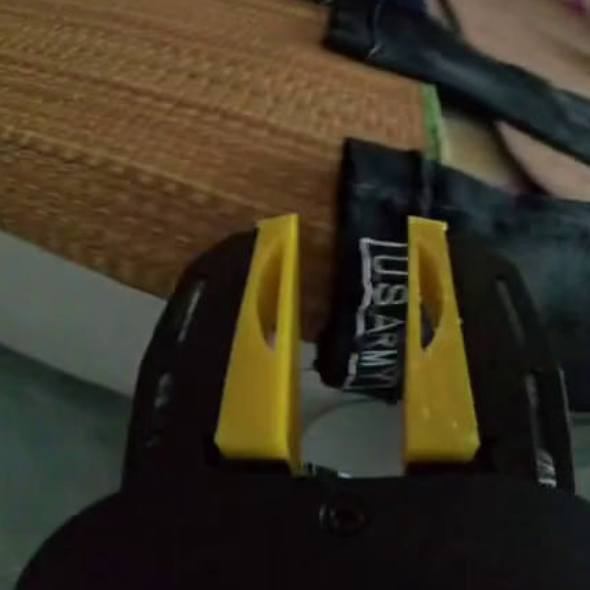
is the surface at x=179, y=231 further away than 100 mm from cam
Yes.

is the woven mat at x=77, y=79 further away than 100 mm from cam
Yes.

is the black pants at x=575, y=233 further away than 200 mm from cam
Yes.

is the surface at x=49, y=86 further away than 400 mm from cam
No.

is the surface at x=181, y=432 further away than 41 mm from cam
Yes.

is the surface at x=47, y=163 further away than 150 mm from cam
Yes.

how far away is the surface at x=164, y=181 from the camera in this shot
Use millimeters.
245

